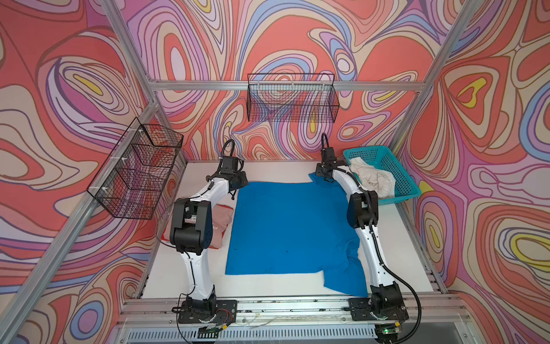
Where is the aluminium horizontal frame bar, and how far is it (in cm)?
(247, 85), 89.5 cm
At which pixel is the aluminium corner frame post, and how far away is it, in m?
(165, 116), 1.030 m
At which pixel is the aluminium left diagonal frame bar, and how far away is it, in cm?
(77, 230), 56.4 cm
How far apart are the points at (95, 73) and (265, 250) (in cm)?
85.3
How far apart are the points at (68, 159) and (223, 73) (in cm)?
62.7
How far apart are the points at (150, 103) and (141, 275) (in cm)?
74.5
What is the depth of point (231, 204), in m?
1.040
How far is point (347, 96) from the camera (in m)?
0.999
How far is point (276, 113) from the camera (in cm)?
106.8
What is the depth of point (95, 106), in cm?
66.0
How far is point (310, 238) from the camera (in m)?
0.915
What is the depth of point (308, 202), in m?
1.063
